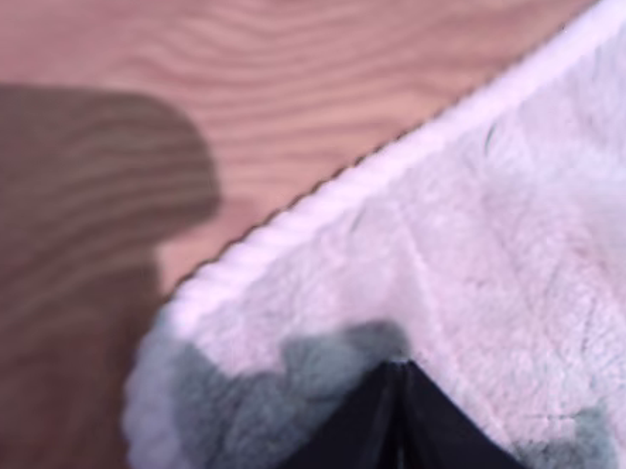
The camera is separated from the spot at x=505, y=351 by 13.9 centimeters.
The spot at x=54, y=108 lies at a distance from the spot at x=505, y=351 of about 10.6 centimeters.
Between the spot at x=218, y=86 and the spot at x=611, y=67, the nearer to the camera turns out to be the spot at x=218, y=86.
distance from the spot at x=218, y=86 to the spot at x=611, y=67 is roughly 10.4 centimeters
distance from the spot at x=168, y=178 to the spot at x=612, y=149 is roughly 10.9 centimeters
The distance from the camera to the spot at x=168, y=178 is 13.5 centimeters.
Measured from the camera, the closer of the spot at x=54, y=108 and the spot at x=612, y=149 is the spot at x=54, y=108.
